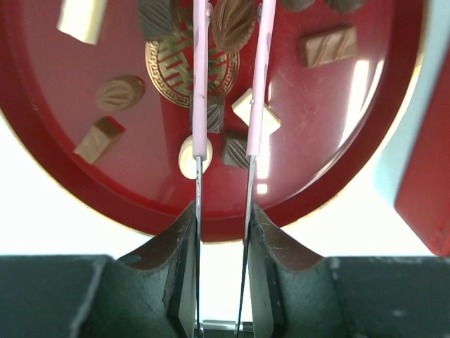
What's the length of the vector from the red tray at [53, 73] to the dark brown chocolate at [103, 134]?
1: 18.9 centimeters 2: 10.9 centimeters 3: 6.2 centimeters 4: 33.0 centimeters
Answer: 3
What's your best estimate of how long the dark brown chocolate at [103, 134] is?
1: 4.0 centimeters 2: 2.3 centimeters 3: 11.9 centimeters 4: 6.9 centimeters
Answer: 1
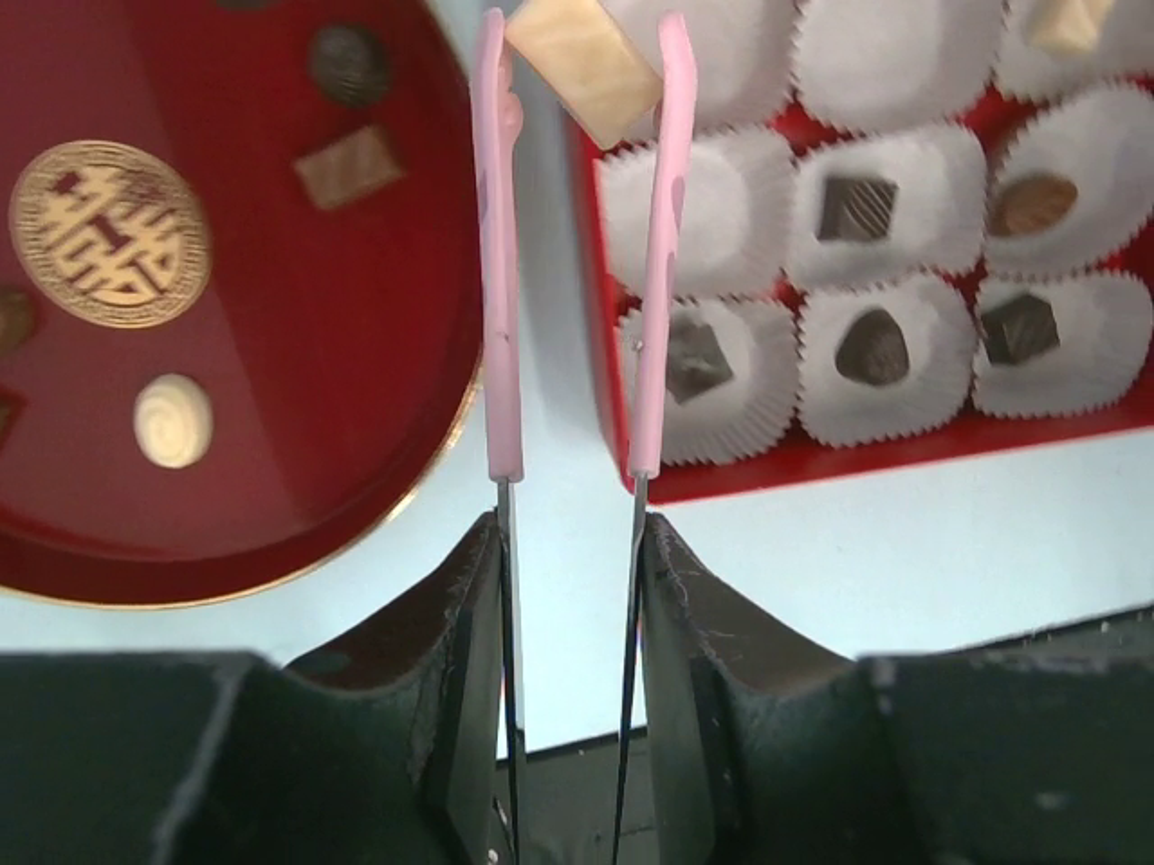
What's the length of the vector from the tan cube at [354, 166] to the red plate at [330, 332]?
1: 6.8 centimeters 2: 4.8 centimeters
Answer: 1
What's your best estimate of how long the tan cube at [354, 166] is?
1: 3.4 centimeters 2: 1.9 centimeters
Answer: 1
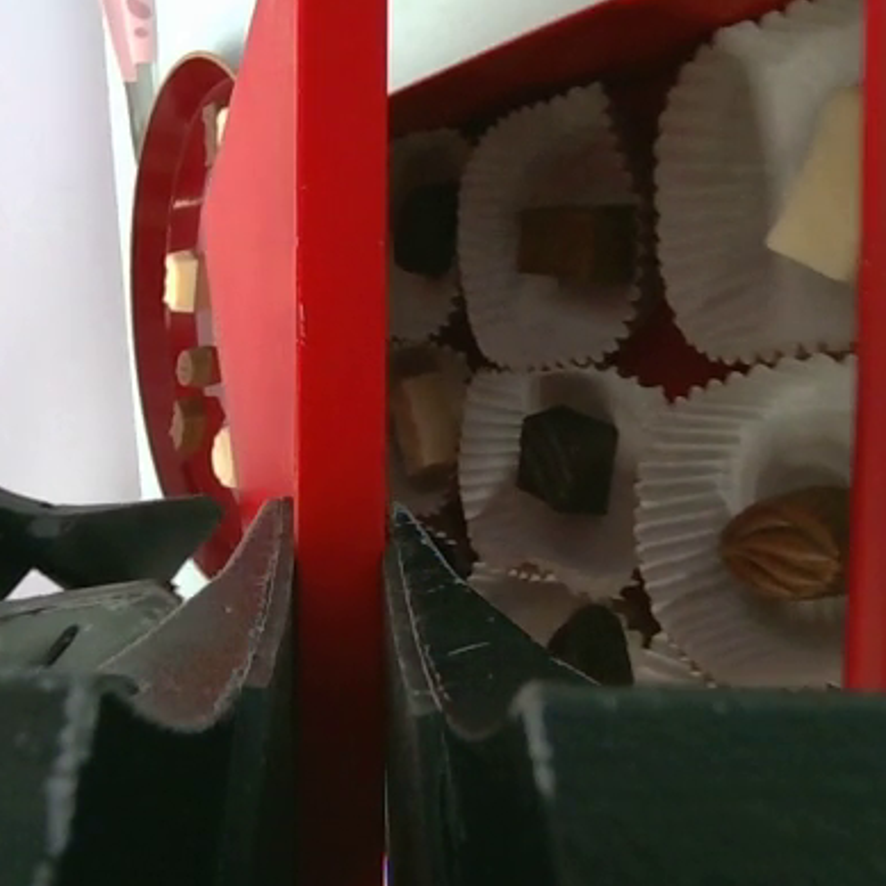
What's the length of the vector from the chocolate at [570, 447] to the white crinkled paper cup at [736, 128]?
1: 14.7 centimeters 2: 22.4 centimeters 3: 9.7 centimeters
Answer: 3
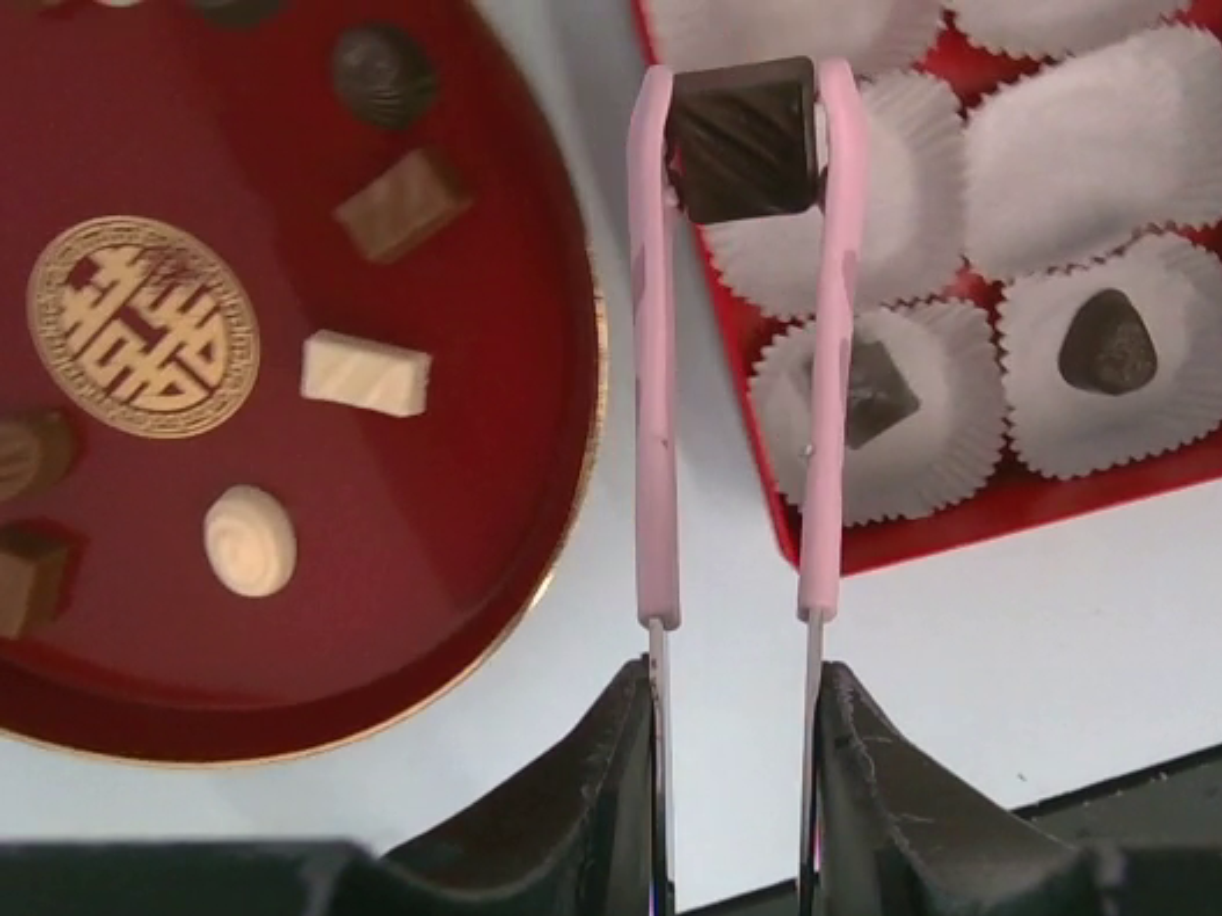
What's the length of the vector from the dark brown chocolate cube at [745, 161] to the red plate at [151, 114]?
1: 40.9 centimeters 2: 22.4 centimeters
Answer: 2
